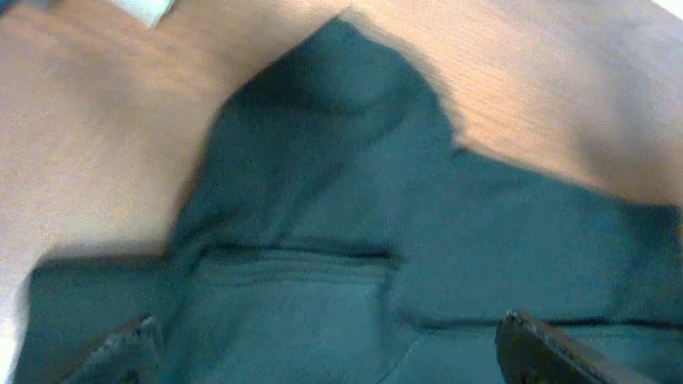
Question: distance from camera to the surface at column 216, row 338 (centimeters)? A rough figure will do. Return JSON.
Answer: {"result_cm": 24}

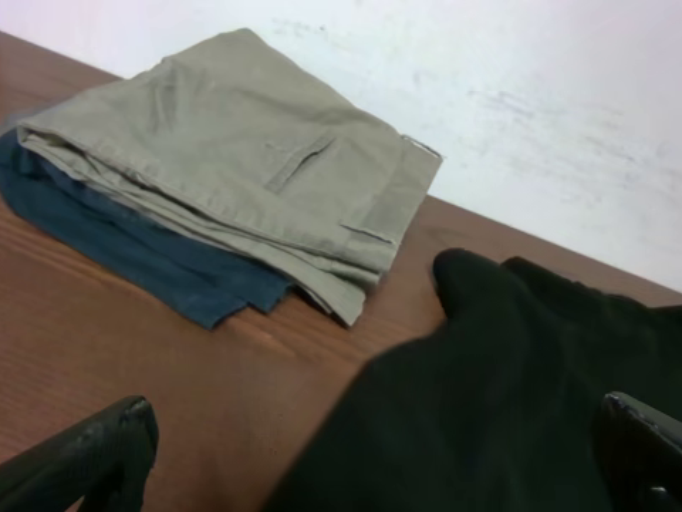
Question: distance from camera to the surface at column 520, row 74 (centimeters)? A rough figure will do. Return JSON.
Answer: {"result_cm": 49}

